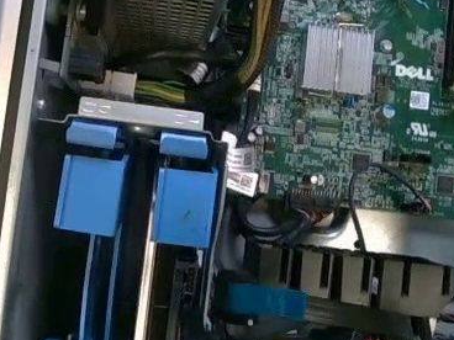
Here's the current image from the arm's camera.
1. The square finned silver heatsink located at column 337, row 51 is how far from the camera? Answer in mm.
307 millimeters
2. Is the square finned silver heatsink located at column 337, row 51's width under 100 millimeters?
yes
